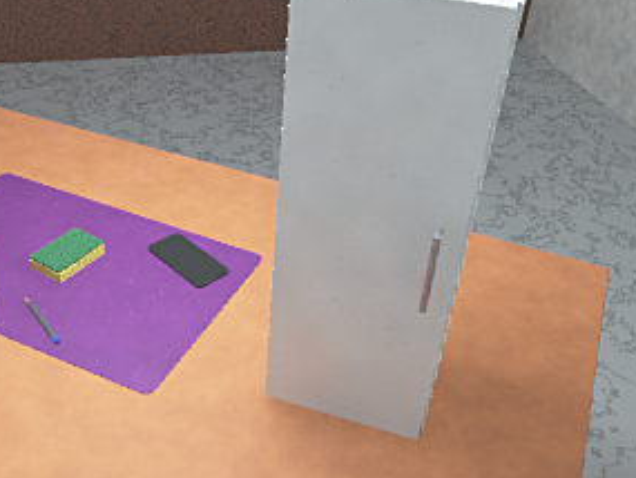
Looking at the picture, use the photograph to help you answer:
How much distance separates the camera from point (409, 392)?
3.626ft

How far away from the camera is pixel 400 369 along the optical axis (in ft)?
3.568

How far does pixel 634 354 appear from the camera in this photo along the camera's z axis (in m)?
2.536

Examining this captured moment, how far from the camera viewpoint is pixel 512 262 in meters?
1.531

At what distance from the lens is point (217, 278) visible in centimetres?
140.3

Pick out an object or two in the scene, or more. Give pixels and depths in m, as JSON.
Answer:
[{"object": "phone", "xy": [188, 260], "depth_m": 1.434}, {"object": "sponge", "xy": [68, 255], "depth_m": 1.382}]

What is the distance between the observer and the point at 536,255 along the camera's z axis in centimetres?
155.5

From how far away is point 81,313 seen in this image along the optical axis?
1.303 meters

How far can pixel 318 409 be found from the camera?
1177 millimetres
